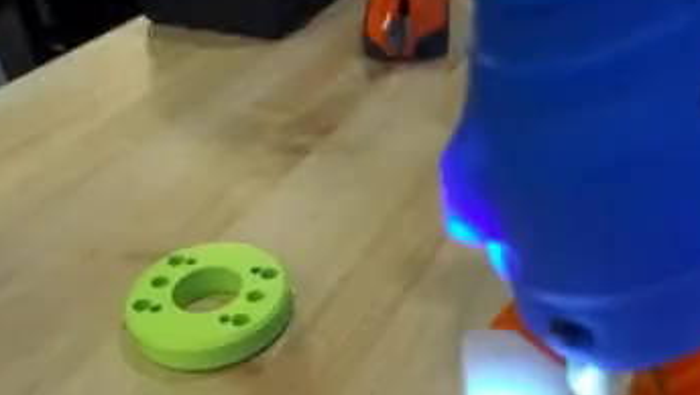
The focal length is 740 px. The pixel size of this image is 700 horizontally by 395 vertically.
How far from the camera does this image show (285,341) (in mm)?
404

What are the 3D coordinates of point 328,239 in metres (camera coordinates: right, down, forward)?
(-0.013, 0.027, 0.477)

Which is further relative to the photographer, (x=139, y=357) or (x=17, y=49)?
(x=17, y=49)

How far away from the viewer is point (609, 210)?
8.6 centimetres

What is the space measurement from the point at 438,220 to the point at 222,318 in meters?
0.161

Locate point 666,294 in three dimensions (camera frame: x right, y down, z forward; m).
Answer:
(0.042, 0.013, 0.093)

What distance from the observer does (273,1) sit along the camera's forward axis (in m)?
0.726

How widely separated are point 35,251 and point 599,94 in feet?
1.542

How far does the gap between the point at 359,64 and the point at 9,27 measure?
252.5cm

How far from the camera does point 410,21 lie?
66.0 centimetres

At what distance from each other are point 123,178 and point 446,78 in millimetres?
287

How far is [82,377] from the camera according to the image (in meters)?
0.394

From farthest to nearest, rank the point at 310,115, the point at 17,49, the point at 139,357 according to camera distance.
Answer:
1. the point at 17,49
2. the point at 310,115
3. the point at 139,357

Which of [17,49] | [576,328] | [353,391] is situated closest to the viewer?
[576,328]

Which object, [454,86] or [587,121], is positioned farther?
[454,86]

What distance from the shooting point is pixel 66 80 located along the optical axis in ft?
2.306

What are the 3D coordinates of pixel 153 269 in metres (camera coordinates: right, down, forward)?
(-0.110, 0.041, 0.431)

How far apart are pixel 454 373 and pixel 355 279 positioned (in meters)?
0.095

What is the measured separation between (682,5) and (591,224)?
2.7cm

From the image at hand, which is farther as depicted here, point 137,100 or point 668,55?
point 137,100

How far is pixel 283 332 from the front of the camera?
409mm

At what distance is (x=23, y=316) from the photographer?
0.438m

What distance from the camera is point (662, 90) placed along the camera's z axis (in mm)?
77
